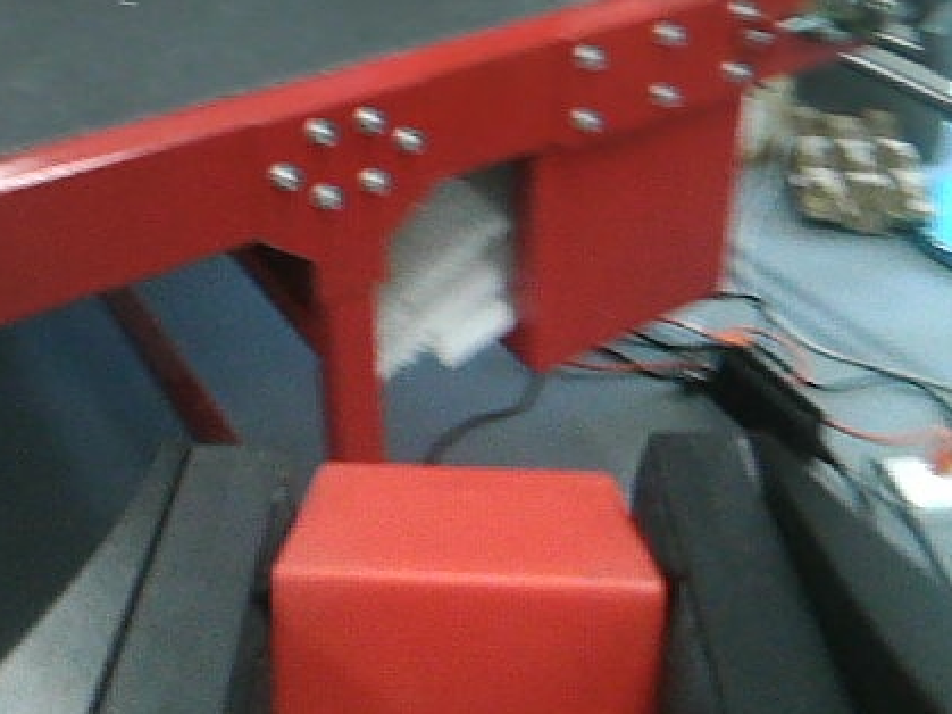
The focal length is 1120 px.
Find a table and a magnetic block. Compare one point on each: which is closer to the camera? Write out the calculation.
Table: at (23, 235), depth ~ 66.6 cm
Magnetic block: at (464, 621), depth ~ 9.4 cm
Depths: 9.4 < 66.6
Closer to the camera: magnetic block
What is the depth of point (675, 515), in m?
0.099
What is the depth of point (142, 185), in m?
0.694
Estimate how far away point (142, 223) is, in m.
0.701
